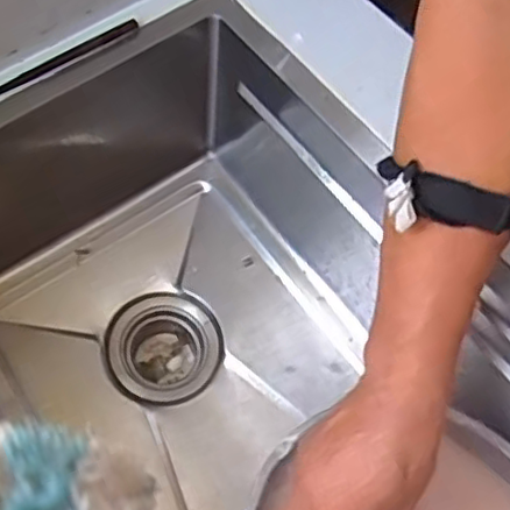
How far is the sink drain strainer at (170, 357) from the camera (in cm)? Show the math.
Edges: (101, 349), (224, 349)
Physical span ≈ 12.6 cm
Span in the image = 224 − 101 = 123 px
Focal length ≈ 720 px
Depth = focal length × physical span / span in the image = 720 × 12.6 / 123 = 73.8 cm
